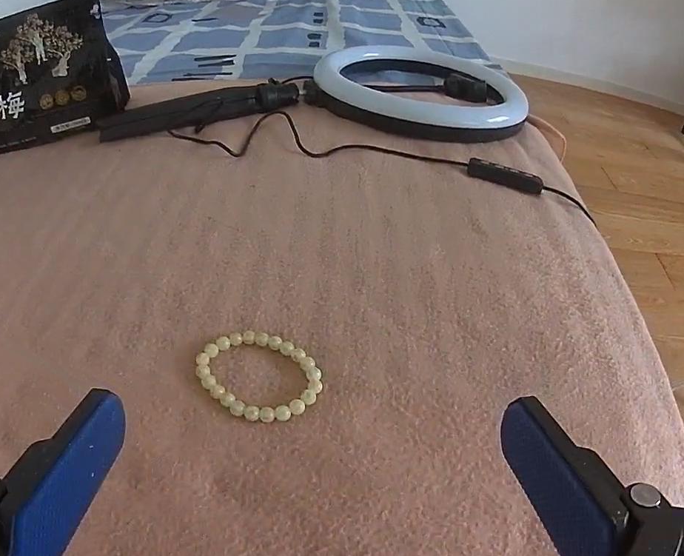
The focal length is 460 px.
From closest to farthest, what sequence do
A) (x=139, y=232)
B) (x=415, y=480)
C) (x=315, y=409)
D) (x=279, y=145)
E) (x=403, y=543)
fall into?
1. (x=403, y=543)
2. (x=415, y=480)
3. (x=315, y=409)
4. (x=139, y=232)
5. (x=279, y=145)

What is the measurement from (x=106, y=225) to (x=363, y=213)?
7.81 inches

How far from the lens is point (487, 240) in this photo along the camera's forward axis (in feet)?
1.06

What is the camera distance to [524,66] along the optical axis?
149.5 cm

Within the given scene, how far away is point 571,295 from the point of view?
0.29 metres

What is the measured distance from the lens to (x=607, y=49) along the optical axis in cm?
139.0

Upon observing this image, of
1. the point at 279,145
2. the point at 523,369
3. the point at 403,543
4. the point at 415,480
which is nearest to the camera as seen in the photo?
the point at 403,543

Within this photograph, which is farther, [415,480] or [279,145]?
[279,145]

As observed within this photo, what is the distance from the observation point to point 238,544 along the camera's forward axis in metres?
0.17

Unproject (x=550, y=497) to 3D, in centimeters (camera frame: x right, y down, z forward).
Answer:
(4.5, 4.6, 8.1)

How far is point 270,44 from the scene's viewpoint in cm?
67.3

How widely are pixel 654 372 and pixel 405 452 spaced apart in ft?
0.62

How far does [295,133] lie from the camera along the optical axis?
40.7 centimetres

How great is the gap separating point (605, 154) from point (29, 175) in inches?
53.76

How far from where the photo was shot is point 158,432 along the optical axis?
0.21m

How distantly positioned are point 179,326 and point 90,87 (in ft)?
1.00

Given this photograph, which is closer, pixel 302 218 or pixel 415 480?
pixel 415 480

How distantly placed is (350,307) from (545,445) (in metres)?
0.19

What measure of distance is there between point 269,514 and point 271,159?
0.29 meters

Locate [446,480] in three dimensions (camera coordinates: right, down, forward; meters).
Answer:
(0.052, 0.098, 0.202)

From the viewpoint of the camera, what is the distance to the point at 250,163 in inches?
15.09

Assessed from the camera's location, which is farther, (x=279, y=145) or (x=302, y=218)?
(x=279, y=145)

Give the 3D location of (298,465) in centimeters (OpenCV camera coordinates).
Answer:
(-1.9, 8.9, 20.4)
